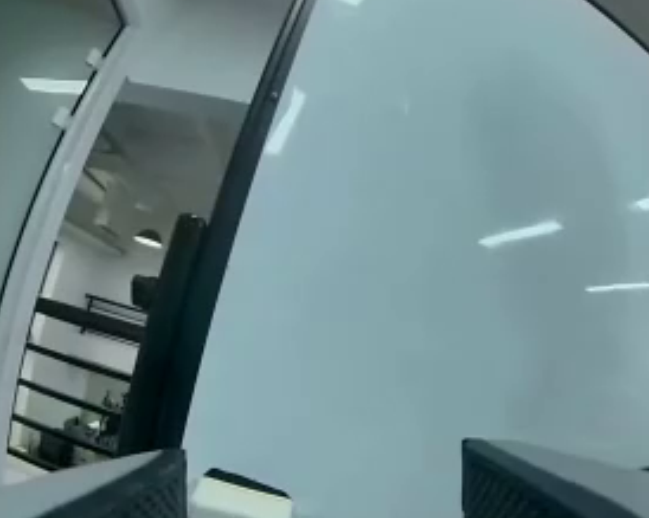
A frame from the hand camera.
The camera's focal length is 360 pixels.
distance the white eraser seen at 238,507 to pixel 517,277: 28 cm
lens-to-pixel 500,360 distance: 27 cm
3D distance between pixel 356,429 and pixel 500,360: 13 cm
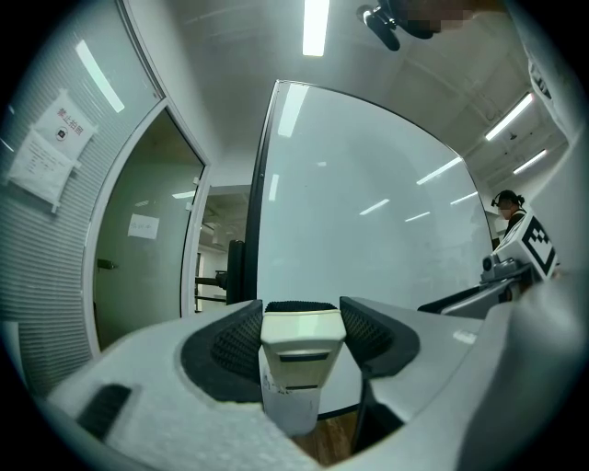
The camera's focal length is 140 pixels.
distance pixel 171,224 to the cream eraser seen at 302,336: 151 cm
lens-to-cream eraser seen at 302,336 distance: 7 cm
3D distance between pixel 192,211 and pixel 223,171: 66 cm
